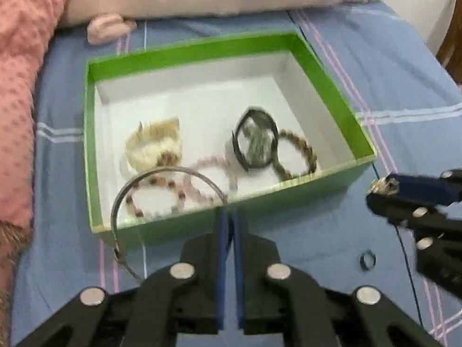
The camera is 290 millimeters above the table.
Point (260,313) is 210 millimeters above the table.
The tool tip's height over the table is 162 millimeters.
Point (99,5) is 53 millimeters above the table.
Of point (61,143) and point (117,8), point (61,143) is lower.
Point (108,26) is 28 millimeters above the table.
